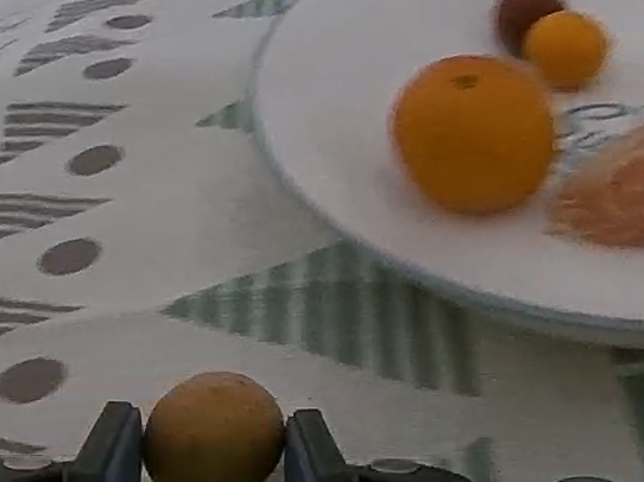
Q1. Tell me the distance between the camera and the white plate. No need to be exact. Spell it out.
A1. Twenty-eight centimetres.

Q2. Looking at the picture, what's the actual width of the small orange fruit at (474,133)? No need to be exact. Spell it out.
A2. Four centimetres.

Q3. Say the depth of the small orange fruit at (474,133). No need to be exact. Spell it out.
A3. Twenty-one centimetres.

